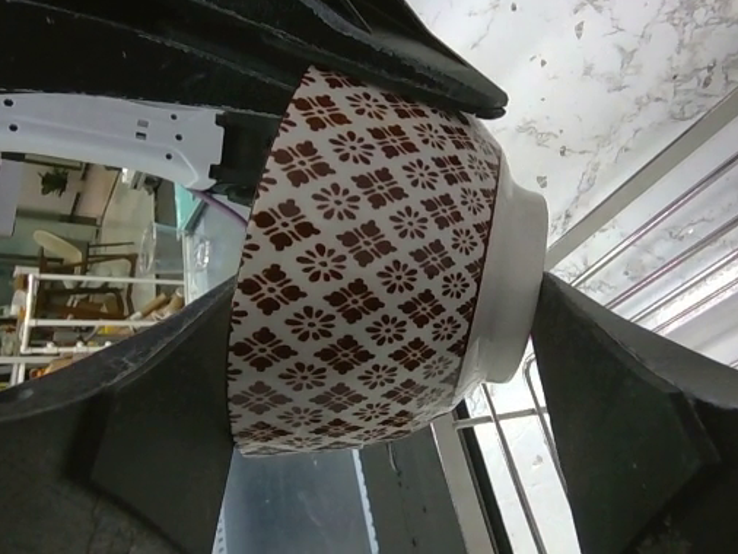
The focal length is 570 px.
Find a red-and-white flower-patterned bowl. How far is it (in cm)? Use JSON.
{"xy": [394, 260], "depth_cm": 11.4}
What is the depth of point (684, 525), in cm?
7.1
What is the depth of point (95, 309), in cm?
410.3
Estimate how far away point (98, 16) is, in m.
0.109
